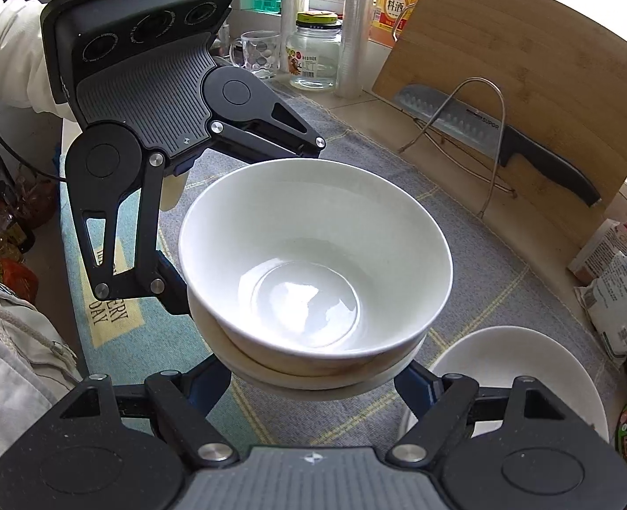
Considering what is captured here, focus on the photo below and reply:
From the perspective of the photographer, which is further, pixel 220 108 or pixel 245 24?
pixel 245 24

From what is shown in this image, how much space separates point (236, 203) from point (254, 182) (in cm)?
1.3

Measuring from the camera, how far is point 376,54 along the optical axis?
511mm

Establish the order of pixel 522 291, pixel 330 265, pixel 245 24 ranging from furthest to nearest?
pixel 245 24 > pixel 522 291 > pixel 330 265

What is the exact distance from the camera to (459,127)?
35.5 centimetres

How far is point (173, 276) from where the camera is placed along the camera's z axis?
0.477ft

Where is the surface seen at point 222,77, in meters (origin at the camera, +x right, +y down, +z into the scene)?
(-0.052, -0.104, 0.166)

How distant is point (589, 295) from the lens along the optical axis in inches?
10.80

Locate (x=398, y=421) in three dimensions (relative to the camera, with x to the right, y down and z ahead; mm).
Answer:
(62, 119, 210)

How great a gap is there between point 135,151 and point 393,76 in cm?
40.1

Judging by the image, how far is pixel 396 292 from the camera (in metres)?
0.136

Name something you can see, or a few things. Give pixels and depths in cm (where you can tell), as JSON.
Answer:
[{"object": "white plate", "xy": [532, 362], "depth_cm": 20.9}, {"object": "knife", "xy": [542, 158], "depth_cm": 27.6}, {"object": "glass jar", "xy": [315, 53]}, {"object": "bamboo cutting board", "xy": [523, 88], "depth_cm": 28.8}]

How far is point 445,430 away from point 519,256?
0.339m

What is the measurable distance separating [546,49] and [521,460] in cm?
41.7

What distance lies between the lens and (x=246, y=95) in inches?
6.91

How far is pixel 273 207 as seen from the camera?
148 mm

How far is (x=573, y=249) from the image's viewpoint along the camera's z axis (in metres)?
0.346

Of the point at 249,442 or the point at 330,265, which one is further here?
the point at 249,442
